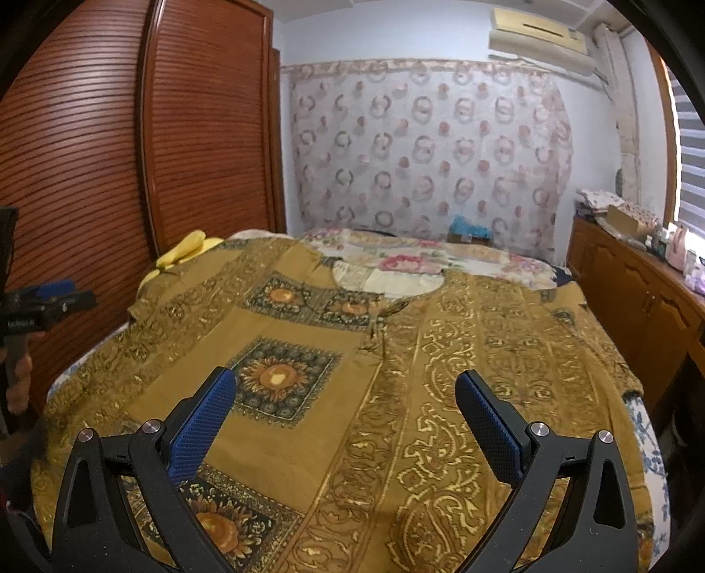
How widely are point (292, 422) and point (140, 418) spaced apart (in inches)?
5.62

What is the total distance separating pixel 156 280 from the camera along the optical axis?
347 mm

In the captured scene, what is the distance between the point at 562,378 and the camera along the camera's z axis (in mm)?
191

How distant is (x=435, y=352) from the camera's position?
0.256 meters

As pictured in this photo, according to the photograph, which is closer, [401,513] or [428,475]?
[401,513]

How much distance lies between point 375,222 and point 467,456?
2.131 m

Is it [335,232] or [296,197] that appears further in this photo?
[296,197]

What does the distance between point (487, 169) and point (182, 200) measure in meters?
1.944

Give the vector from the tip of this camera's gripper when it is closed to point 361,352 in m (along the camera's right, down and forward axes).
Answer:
(0.014, 0.022, 0.131)

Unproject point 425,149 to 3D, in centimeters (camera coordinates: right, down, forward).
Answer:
(60.3, -107.5, 178.1)

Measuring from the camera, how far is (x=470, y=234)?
1788 mm

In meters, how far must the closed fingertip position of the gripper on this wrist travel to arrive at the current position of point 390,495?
0.094

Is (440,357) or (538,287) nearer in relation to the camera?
(440,357)

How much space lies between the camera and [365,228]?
87.01 inches

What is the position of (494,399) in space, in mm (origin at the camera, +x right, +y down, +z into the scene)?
(53, 38, 81)

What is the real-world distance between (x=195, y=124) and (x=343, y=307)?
0.971 metres

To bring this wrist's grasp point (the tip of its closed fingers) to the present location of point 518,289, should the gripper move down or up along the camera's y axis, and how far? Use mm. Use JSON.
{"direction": "up", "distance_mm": 42}

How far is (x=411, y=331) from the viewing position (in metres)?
0.286

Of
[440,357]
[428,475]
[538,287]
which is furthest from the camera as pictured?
[538,287]

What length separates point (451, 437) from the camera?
0.168 meters

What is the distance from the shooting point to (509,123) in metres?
1.437

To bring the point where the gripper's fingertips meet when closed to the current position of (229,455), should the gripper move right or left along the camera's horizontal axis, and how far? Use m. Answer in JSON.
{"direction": "left", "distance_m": 0.083}

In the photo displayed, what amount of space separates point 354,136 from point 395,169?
425mm

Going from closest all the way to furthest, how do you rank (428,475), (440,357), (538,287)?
(428,475) → (440,357) → (538,287)

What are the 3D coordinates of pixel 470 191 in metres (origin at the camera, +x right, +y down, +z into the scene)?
(0.945, -0.763, 1.799)

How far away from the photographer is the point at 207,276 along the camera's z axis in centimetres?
36.2

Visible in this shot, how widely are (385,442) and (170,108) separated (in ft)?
3.576
